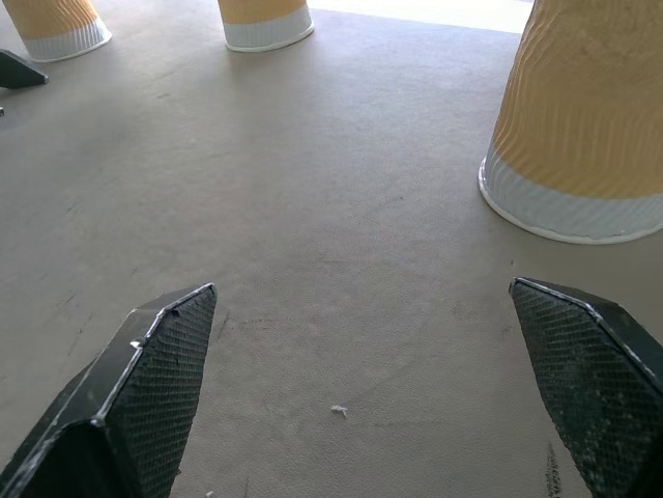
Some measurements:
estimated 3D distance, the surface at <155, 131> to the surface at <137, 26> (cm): 22.6
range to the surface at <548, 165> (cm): 14.9
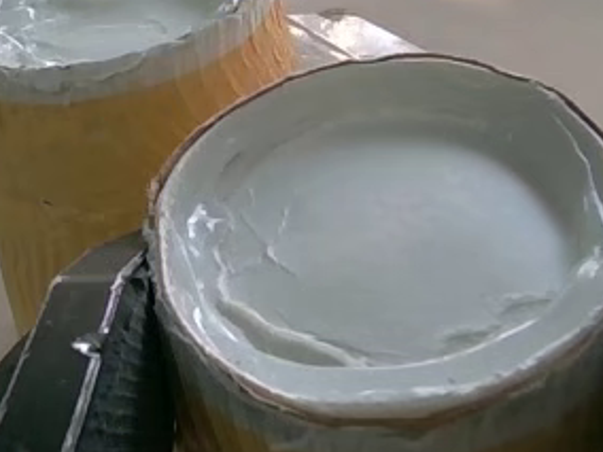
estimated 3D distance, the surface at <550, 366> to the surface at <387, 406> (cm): 1.4
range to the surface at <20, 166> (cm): 12.3
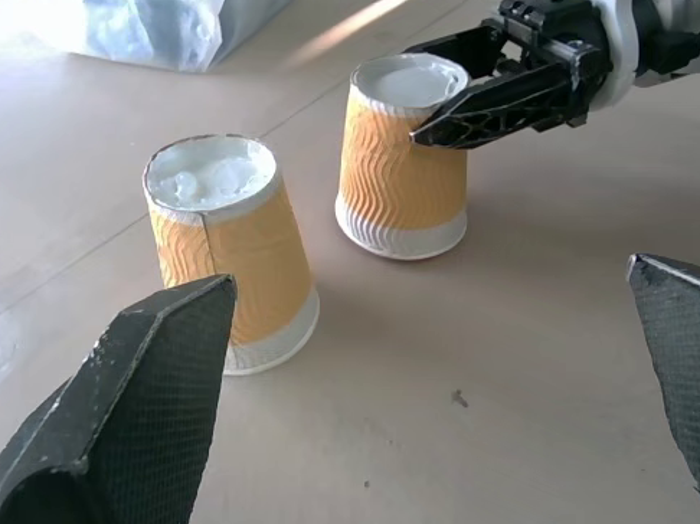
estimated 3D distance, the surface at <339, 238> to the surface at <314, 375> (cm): 9.5
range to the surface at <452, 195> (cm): 29.0
